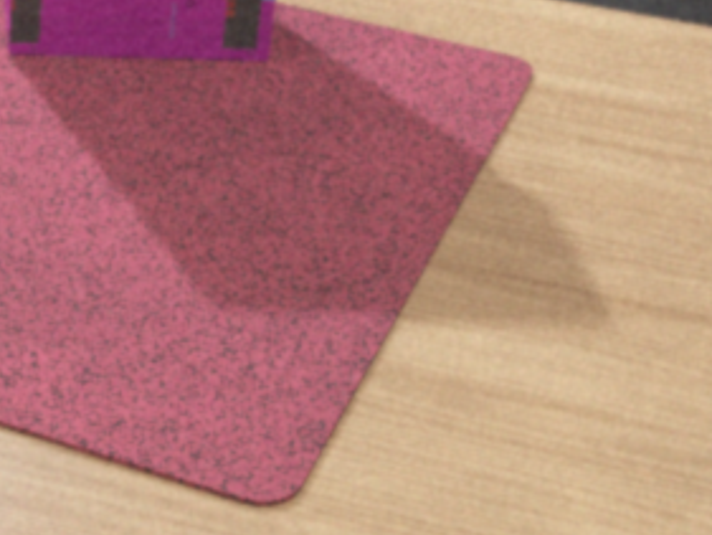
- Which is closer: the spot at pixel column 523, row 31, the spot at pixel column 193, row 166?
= spot at pixel column 193, row 166
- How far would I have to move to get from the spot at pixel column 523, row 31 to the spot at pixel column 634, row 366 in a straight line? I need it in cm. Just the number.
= 25.3
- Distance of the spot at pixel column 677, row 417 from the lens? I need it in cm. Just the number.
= 59.8
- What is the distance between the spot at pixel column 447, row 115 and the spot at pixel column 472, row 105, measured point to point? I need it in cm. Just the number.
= 1.5
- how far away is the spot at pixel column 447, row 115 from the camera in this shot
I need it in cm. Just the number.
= 75.1
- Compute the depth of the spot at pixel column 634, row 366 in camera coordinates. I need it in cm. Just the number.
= 61.9
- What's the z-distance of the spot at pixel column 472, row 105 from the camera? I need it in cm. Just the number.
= 76.1
